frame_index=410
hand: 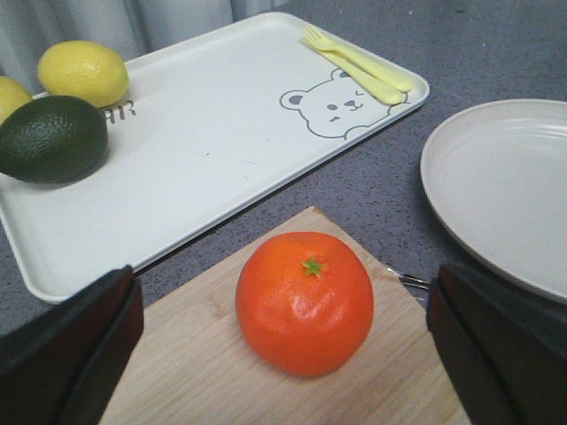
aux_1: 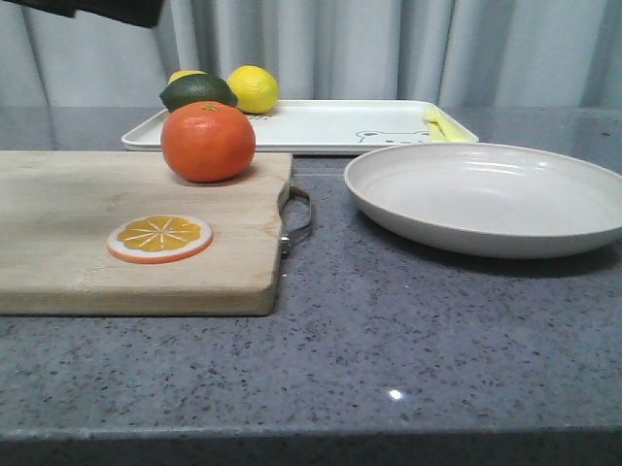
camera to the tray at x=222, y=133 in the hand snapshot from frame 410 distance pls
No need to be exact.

Around 40 centimeters.

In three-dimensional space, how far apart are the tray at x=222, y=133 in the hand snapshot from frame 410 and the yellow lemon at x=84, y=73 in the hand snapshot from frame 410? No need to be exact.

Around 13 centimeters.

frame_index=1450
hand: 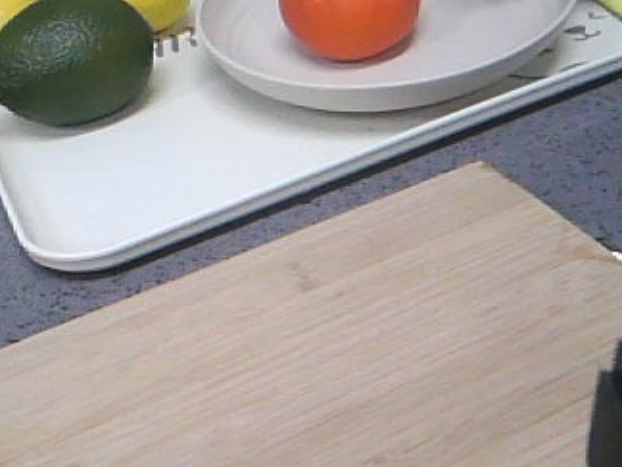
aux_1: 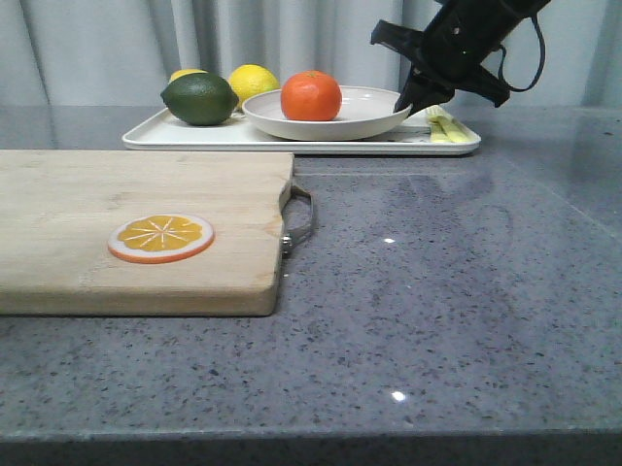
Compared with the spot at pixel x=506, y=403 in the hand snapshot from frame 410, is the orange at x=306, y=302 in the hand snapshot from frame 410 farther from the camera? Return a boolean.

True

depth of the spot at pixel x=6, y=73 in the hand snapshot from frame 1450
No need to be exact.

Around 44 centimeters.

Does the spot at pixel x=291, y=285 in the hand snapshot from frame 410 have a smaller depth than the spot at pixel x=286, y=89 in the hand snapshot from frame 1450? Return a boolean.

True

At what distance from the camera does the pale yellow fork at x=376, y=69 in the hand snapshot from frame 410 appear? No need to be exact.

Around 44 centimeters.

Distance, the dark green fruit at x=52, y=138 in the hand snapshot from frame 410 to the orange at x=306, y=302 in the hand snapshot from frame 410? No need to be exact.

Around 23 centimeters.

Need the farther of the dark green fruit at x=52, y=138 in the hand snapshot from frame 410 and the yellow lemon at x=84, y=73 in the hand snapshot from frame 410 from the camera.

The yellow lemon.

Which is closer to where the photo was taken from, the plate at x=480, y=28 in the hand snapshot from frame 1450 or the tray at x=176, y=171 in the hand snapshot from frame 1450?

The tray.

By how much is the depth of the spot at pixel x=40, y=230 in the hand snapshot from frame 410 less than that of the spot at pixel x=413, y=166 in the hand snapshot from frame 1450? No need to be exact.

9 centimeters.

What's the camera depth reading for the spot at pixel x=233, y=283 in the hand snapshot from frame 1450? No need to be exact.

Around 34 centimeters.

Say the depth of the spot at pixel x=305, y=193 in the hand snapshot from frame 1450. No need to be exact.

Around 41 centimeters.

